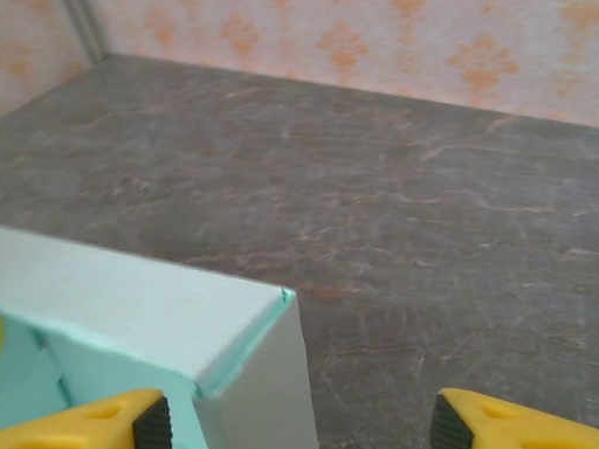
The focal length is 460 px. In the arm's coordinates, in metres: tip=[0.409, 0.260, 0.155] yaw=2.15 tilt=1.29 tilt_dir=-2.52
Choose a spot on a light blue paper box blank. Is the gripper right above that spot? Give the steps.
Light blue paper box blank: pixel (105, 323)
Where the gripper would land: below the image
Gap right in the image ≈ -0.053 m
Gap up in the image ≈ 0.029 m
Image right, in the arm's axes = (cos(yaw), sin(yaw)) = (cos(2.15), sin(2.15)) = (-0.547, 0.837)
Image up, in the arm's axes = (-sin(yaw), cos(yaw)) = (-0.837, -0.547)
Move = gap right × image right + gap up × image up = -0.053 × (-0.547, 0.837) + 0.029 × (-0.837, -0.547) = (0.005, -0.060) m
New position = tip + move = (0.409, 0.260) + (0.005, -0.060) = (0.414, 0.200) m
Distance to move = √(0.005² + (-0.060)²) = 0.060 m
Lined up (within 0.02 m)? 0.060 ≥ 0.02, so no
